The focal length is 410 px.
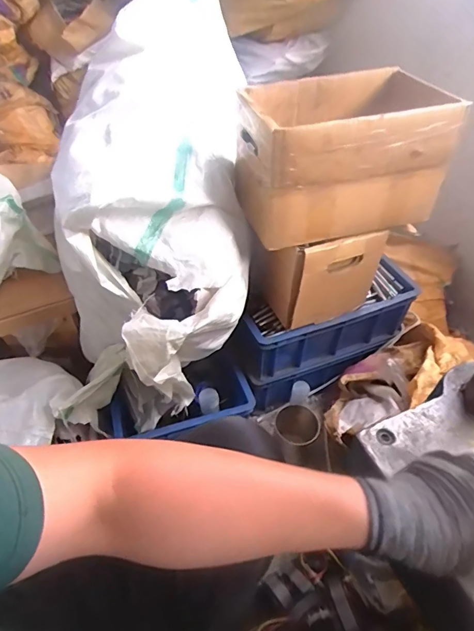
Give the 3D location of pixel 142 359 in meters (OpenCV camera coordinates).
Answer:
(-0.143, 0.067, 0.617)

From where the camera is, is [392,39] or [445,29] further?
[392,39]

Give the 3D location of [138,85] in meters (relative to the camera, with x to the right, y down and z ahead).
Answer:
(-0.188, -0.438, 0.762)

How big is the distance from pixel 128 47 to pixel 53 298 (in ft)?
1.712

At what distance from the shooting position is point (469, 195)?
1.117 m

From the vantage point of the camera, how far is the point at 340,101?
71.4 cm

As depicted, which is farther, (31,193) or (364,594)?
(31,193)

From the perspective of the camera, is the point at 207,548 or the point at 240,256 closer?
the point at 207,548

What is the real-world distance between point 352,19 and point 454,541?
1347 millimetres

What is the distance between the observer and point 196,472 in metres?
0.356

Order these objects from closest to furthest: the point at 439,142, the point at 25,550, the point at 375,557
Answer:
1. the point at 25,550
2. the point at 439,142
3. the point at 375,557

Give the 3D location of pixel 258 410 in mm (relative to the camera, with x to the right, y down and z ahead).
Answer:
(51, 229, 1001)

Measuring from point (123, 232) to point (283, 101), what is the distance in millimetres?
344

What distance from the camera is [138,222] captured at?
65.5cm

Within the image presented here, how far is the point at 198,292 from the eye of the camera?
65.1cm

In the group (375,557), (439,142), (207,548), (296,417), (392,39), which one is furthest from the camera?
(392,39)

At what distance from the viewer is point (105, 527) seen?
329mm

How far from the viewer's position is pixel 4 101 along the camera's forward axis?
1507mm

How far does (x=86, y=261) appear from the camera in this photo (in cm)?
64.3

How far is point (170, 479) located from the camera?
346 millimetres

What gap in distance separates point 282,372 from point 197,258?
369 mm

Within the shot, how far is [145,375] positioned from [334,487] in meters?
0.343

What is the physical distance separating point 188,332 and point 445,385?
14.07 inches
